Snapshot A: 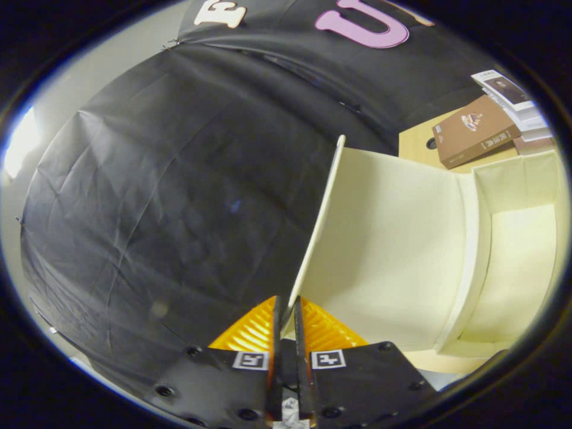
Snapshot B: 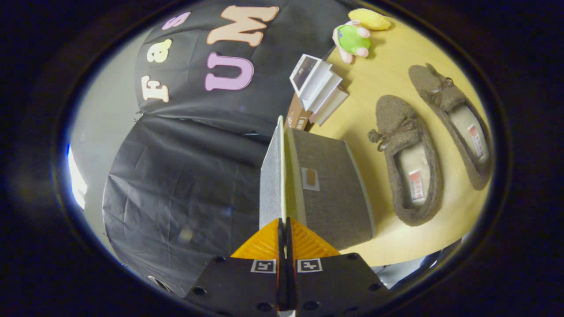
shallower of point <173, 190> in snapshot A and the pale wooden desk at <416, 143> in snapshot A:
point <173, 190> in snapshot A
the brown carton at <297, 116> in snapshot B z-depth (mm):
504
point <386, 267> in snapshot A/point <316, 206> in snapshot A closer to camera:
point <386, 267> in snapshot A
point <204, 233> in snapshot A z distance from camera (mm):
472
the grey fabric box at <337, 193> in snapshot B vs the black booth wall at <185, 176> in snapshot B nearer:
grey fabric box
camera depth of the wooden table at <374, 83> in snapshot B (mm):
258
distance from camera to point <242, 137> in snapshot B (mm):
1054
